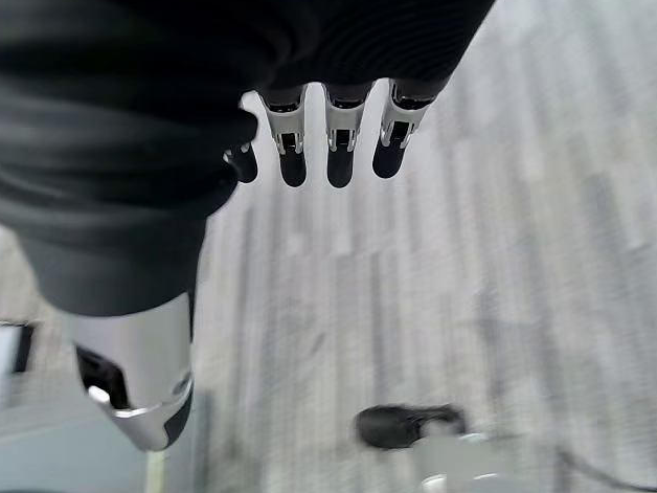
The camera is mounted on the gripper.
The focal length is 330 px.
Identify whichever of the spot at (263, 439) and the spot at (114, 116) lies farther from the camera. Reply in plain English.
The spot at (263, 439).
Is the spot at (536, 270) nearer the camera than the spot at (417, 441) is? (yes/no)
no
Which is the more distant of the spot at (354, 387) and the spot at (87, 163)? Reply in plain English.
the spot at (354, 387)
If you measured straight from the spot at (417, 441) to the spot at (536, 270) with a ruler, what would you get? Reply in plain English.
The distance is about 14 inches.
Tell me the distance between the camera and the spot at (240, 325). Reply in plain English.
The depth is 27 inches.
